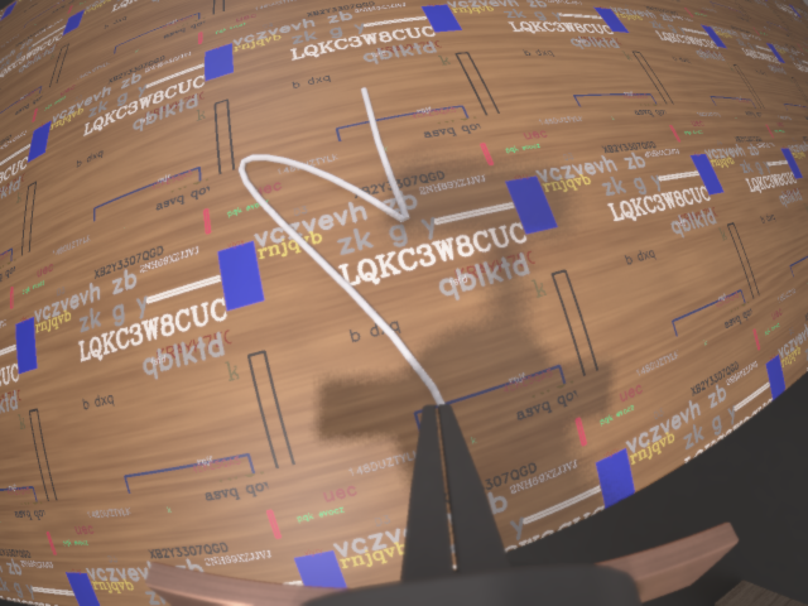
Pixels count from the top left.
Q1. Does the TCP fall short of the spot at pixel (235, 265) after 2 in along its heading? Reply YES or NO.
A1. YES

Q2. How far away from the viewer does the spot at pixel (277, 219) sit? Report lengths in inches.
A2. 8 in or so.

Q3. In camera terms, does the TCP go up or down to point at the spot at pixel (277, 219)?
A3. Go up to aim at the spot at pixel (277, 219).

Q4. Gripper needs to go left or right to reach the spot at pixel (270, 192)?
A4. Left!

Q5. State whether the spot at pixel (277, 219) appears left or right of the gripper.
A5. Left.

